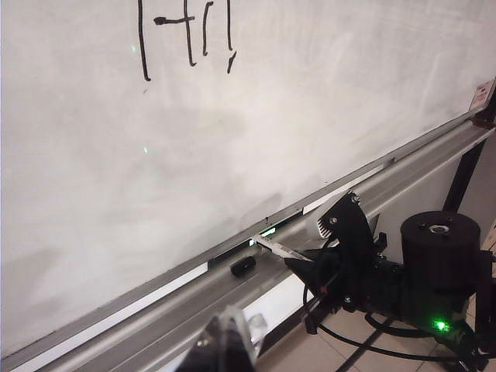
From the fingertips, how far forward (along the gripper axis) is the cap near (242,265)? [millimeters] Approximately 294 mm.
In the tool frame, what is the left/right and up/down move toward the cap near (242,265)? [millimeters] Shift 9 mm left and 239 mm down.
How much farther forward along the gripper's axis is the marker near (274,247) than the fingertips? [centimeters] Close to 31.1 cm.
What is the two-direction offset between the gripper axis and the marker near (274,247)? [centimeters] Shift 3.3 cm right and 22.2 cm down.
